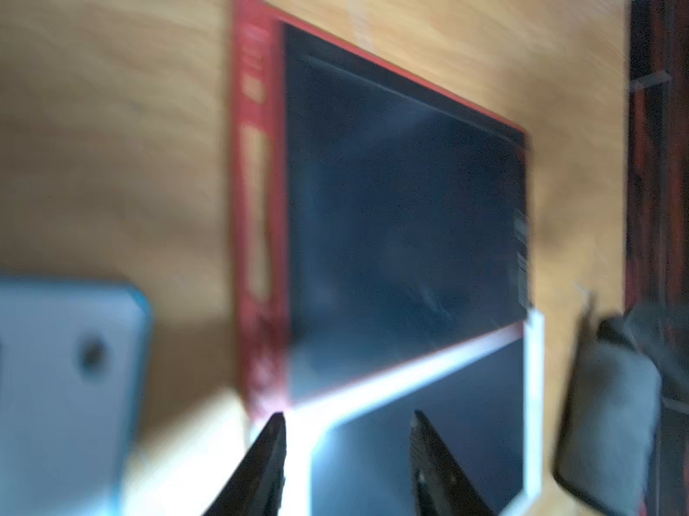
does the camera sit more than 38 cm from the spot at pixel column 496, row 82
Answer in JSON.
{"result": false}
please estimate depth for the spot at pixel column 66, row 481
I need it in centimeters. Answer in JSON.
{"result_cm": 7.9}
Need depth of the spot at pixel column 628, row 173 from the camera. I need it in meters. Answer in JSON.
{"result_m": 0.457}
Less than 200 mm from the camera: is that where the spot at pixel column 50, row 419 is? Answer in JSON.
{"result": true}
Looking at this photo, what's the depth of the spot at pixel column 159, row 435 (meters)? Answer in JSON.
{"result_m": 0.092}
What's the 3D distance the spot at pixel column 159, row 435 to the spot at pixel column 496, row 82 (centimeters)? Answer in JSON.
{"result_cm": 26.3}
